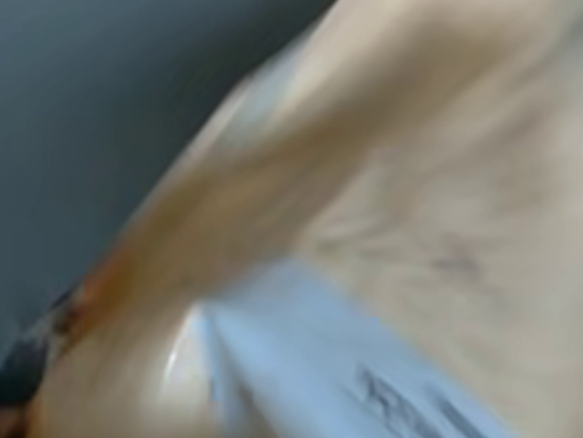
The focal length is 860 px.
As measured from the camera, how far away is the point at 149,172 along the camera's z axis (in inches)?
6.71

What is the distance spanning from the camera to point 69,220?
0.167 metres

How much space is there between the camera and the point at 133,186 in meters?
0.170

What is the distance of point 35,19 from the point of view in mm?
167

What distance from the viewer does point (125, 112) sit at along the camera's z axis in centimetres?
17.0

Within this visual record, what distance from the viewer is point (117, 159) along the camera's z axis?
0.169 m

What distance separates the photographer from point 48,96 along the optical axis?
0.167 m

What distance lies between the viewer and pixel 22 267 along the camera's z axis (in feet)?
0.539
